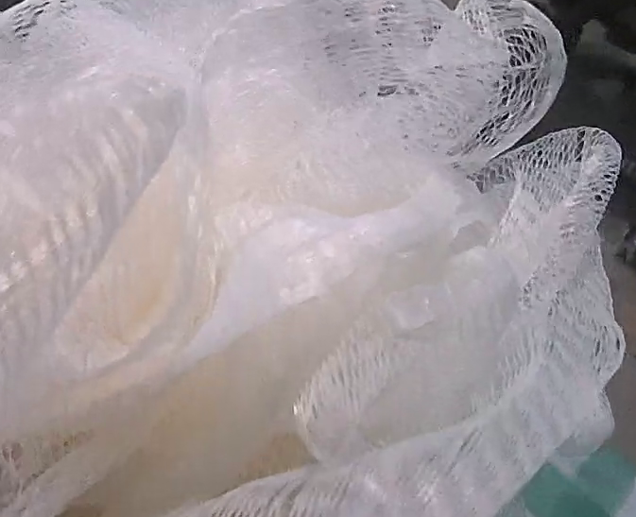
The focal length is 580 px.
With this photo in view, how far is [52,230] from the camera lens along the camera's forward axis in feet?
0.20

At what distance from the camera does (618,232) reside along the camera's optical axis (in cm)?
117.6

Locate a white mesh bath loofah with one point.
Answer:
(184, 318)

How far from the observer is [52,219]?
60 mm

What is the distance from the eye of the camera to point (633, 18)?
90.8cm

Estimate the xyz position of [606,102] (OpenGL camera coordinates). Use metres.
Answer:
(0.614, 0.348, -1.104)

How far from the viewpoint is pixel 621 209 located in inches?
44.61

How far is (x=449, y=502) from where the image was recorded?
0.07 m

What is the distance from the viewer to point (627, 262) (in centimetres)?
112.7

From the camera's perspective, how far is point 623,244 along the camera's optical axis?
1.15m
